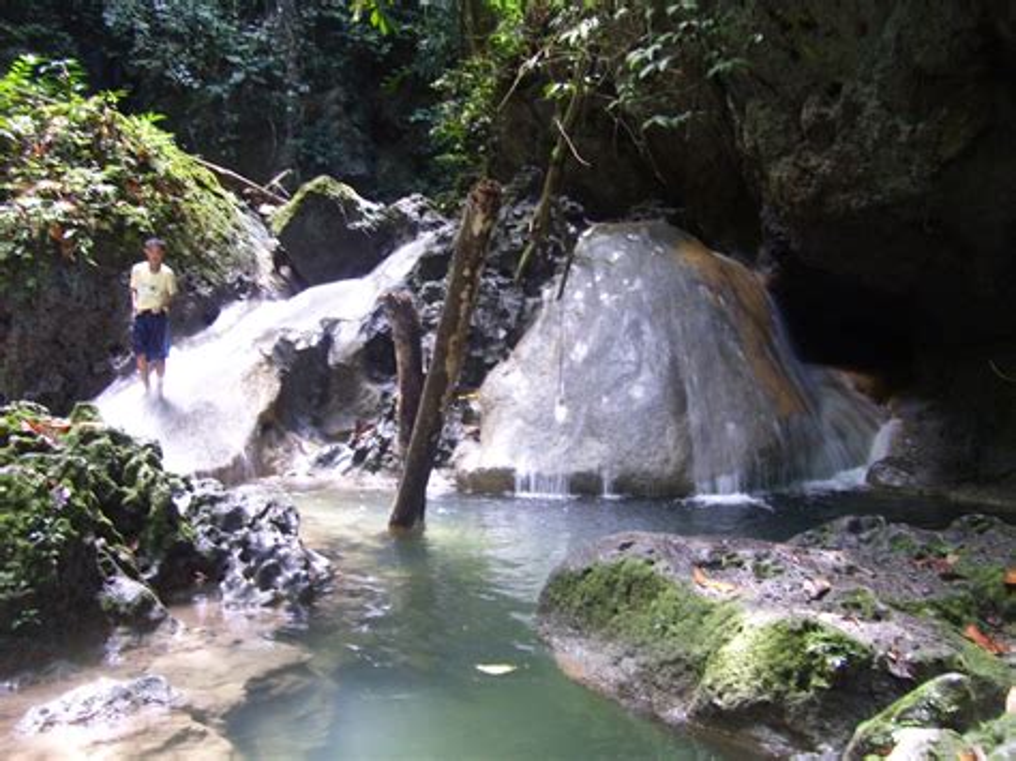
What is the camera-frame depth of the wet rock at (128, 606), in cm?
425.8
